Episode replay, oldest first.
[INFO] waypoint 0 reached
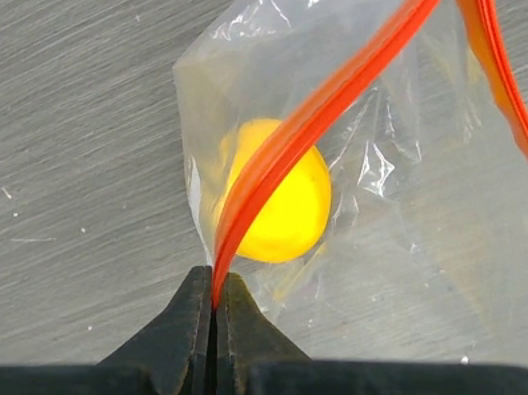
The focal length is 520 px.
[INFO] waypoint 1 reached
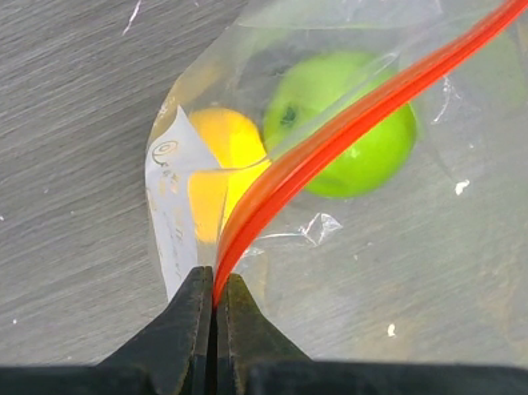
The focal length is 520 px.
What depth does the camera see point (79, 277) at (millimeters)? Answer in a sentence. It's 346 mm away.
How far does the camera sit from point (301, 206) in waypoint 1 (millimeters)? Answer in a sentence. It's about 351 mm away.
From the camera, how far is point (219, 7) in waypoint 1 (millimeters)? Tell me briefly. About 337 mm.
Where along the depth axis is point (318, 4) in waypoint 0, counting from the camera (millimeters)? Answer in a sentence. It's roughly 345 mm from the lens.
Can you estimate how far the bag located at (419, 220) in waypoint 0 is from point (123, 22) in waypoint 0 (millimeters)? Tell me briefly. Close to 242 mm.
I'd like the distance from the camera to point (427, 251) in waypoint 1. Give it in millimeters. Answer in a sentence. It's roughly 359 mm from the lens.
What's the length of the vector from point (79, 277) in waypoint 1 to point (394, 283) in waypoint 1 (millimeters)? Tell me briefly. roughly 214 mm
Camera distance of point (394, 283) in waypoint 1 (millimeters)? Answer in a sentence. The depth is 359 mm.
